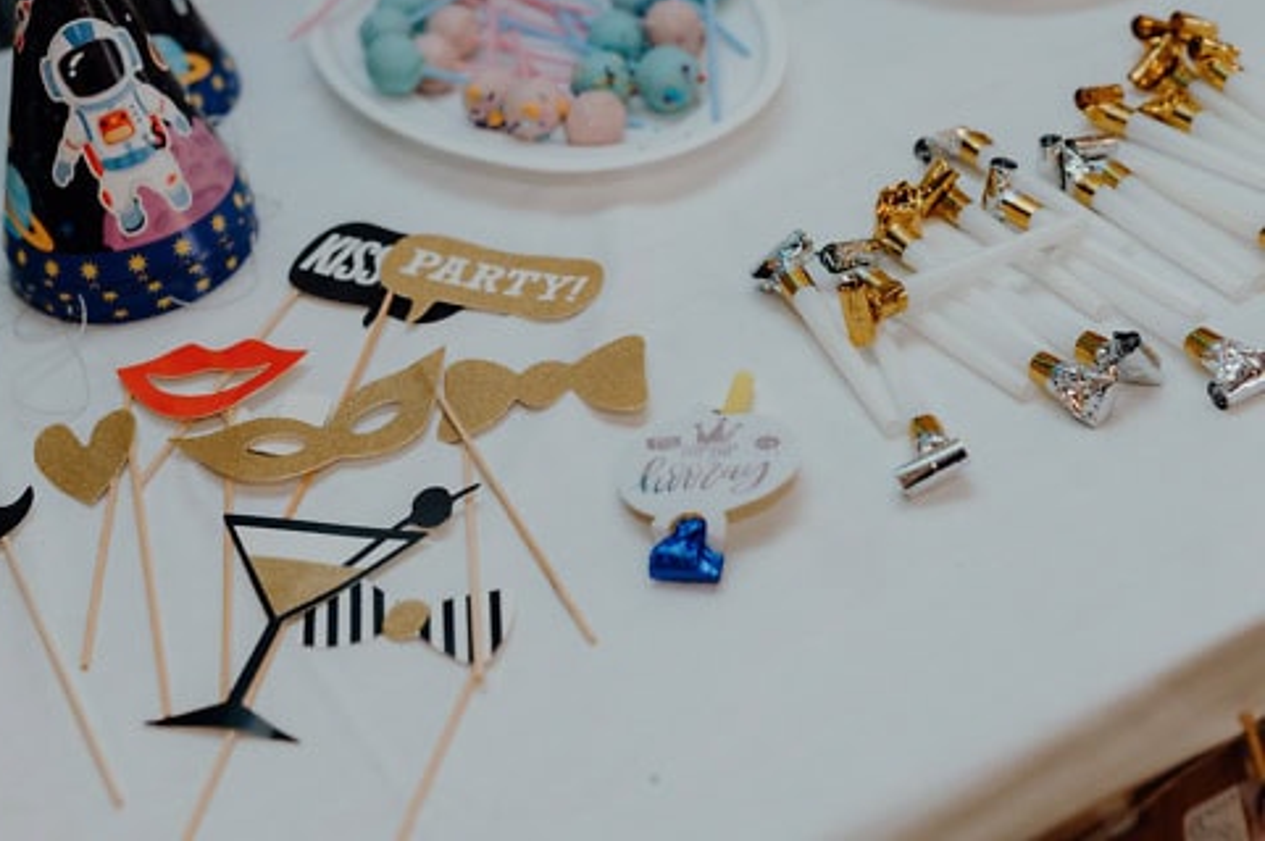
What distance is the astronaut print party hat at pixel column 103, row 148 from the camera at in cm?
The astronaut print party hat at pixel column 103, row 148 sits about 93.5 cm away.
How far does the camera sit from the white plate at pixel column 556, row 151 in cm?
About 103.8 cm.
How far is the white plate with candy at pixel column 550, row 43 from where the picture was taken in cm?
Roughly 113.7 cm from the viewpoint.
